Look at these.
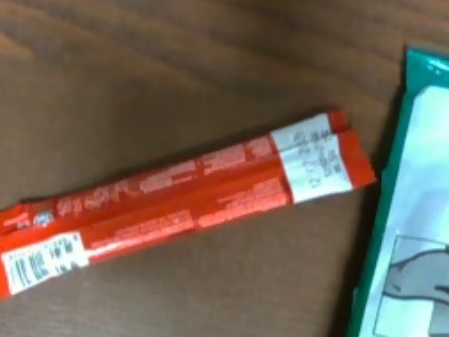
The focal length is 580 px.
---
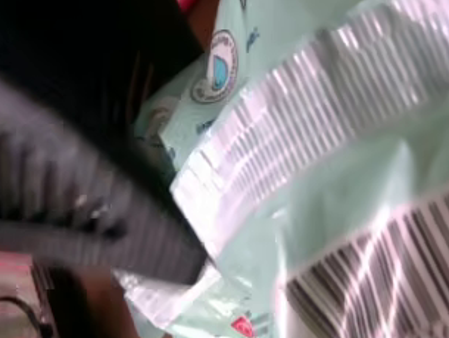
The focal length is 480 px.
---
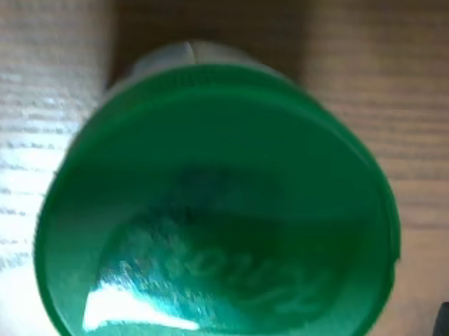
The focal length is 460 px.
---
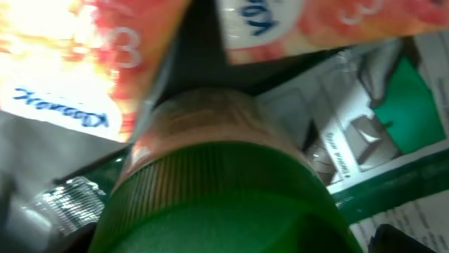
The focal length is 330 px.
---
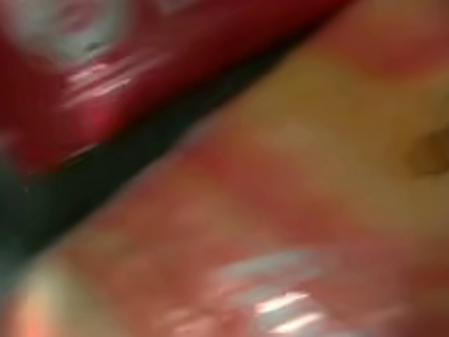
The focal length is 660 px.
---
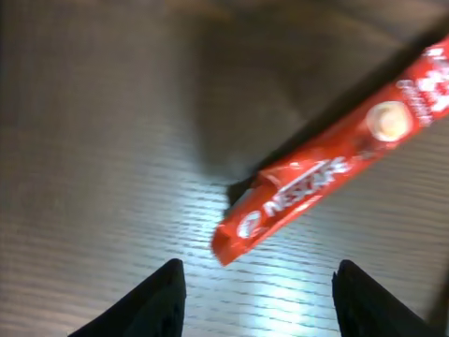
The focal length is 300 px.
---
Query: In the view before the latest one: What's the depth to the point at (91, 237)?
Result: 76 millimetres.
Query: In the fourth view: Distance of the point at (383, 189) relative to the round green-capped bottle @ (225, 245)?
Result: 105 millimetres.
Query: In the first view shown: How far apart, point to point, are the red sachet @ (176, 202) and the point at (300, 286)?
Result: 61 millimetres.
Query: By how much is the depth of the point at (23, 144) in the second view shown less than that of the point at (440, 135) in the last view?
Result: 58 millimetres.
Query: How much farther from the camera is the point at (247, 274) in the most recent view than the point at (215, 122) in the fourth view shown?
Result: 75 millimetres.
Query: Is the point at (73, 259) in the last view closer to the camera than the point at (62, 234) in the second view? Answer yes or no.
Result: No.
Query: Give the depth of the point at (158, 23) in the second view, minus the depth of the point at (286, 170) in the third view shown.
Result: 31 millimetres.
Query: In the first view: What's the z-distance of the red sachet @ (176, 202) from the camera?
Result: 227 millimetres.
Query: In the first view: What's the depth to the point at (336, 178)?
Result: 234 millimetres.
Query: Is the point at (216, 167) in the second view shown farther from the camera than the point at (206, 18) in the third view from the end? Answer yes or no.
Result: No.
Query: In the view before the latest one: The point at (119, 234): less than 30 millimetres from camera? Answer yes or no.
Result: No.
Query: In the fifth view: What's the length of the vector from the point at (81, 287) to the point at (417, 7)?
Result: 48 millimetres.
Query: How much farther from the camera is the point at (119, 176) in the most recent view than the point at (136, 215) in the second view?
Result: 76 millimetres.
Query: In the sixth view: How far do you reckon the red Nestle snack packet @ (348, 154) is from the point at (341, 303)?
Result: 72 millimetres.
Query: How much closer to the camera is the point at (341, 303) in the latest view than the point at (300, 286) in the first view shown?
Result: 155 millimetres.
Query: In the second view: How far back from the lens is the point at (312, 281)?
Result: 60 millimetres.
